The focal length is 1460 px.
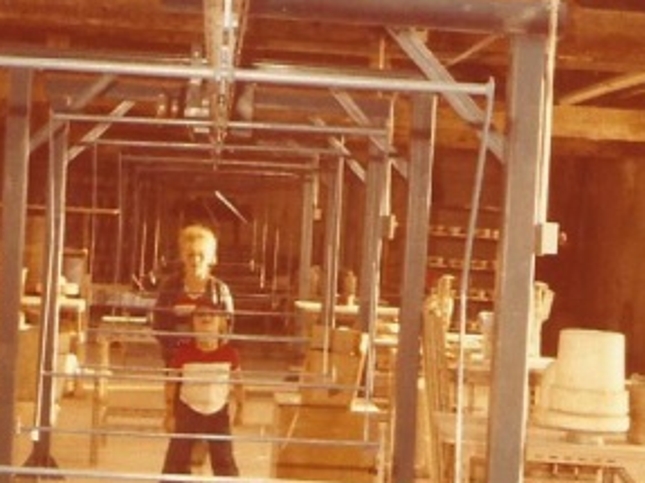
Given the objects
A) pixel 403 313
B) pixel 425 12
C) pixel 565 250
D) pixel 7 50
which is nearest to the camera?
pixel 425 12

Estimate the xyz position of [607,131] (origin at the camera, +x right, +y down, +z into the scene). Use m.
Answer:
(2.82, -1.09, 14.39)

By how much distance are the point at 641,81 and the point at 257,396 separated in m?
4.90

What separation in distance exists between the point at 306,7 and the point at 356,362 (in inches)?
201

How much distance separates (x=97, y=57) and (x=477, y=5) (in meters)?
1.91

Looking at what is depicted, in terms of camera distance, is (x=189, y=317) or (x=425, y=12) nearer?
(x=425, y=12)

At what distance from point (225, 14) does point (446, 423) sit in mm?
3666

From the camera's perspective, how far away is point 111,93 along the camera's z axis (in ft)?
25.0

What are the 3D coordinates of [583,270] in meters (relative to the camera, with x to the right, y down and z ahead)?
(3.83, 0.43, 21.40)

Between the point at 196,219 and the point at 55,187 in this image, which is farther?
the point at 196,219

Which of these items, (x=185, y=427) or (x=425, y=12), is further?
(x=185, y=427)

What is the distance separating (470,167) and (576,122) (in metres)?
7.50

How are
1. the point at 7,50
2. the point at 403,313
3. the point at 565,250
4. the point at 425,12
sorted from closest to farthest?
the point at 425,12
the point at 7,50
the point at 403,313
the point at 565,250

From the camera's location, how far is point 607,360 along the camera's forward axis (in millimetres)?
4817

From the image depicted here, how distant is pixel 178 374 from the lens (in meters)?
8.20

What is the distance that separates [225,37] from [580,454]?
319 cm

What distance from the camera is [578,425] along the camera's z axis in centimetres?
469

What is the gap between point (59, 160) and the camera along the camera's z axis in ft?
28.4

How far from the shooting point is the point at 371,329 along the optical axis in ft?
25.0

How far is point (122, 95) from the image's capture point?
755cm

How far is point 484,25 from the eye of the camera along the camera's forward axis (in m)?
4.67

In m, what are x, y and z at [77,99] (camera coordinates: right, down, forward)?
(-1.24, -0.71, 7.38)

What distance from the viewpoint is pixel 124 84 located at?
7707mm
